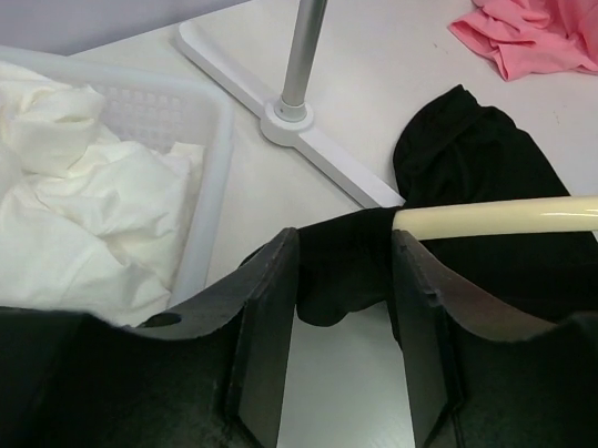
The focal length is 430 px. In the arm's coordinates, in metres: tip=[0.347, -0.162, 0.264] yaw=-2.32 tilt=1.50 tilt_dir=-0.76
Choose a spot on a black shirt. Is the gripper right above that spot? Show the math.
Black shirt: pixel (341, 271)
Spot straight below the gripper: (337, 267)
Offset right in the image ≈ 0.002 m
Offset up in the image ≈ -0.001 m
Image right, in the arm's axes = (cos(yaw), sin(yaw)) = (cos(-2.32), sin(-2.32)) = (-0.681, -0.732)
Image up, in the arm's axes = (-sin(yaw), cos(yaw)) = (0.732, -0.681)
Move = offset right × image right + offset up × image up = 0.002 × (-0.681, -0.732) + (-0.001) × (0.732, -0.681) = (-0.002, -0.001) m
Goal = tip + move = (0.347, -0.162) + (-0.002, -0.001) = (0.345, -0.163) m
Length of the move = √((-0.002)² + (-0.001)²) = 0.002 m
Lined up (within 0.02 m)? 0.002 < 0.02, so yes
